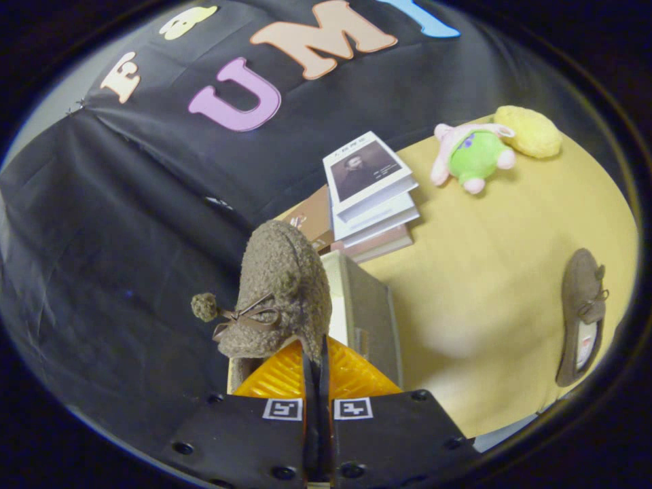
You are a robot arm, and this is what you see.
<question>From the viewpoint of this shot, is the surface at 445,240 under 0.49 metres away?</question>
<answer>Yes</answer>
<question>Camera distance of the surface at 145,203, in m? Round it. Answer in a sentence.</question>
<answer>It's roughly 0.65 metres from the lens.</answer>
<question>Which of the surface at 253,202 and the surface at 447,216 is at the front, depth-wise? Answer in a sentence.</question>
<answer>The closer one is the surface at 447,216.</answer>
